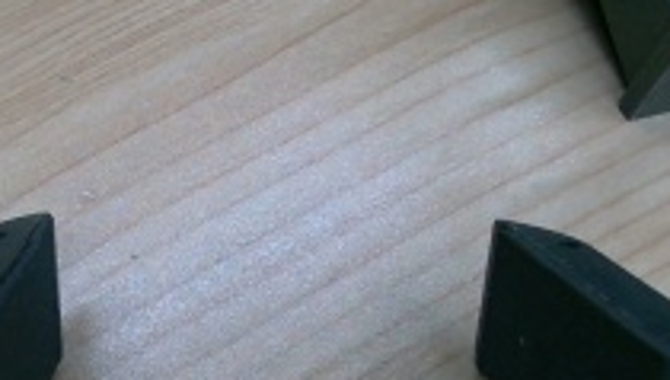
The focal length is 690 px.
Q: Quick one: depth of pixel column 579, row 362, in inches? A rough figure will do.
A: 3 in.
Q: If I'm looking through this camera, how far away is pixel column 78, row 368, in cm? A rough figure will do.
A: 10 cm.
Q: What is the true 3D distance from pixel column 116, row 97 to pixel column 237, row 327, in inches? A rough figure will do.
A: 2 in.
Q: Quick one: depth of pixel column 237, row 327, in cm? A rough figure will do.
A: 11 cm.
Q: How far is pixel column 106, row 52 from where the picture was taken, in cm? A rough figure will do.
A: 13 cm.
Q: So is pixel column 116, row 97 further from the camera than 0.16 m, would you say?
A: No.
